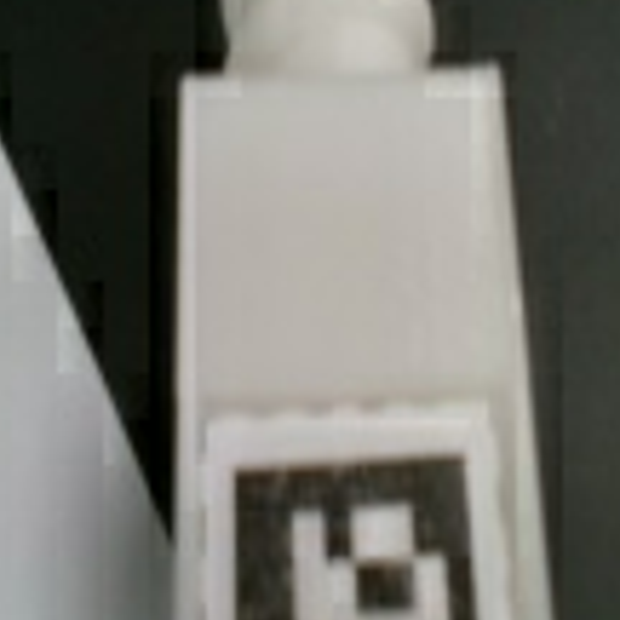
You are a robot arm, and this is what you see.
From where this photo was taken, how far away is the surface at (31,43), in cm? About 12.0 cm.
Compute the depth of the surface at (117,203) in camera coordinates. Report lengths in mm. About 115 mm.
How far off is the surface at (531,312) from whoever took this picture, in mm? About 112 mm.
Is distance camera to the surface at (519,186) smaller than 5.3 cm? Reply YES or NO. NO.
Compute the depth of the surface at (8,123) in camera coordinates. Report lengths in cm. About 11.7 cm.
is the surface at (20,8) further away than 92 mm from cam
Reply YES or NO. YES.
